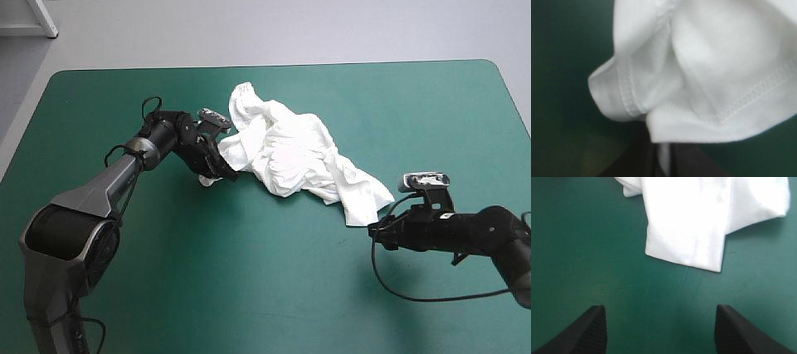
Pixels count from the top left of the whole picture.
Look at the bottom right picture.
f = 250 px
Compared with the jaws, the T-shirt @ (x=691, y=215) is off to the right.
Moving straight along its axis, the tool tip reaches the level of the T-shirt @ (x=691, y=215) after 93mm.
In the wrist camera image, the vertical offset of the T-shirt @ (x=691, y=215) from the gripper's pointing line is 36mm up.
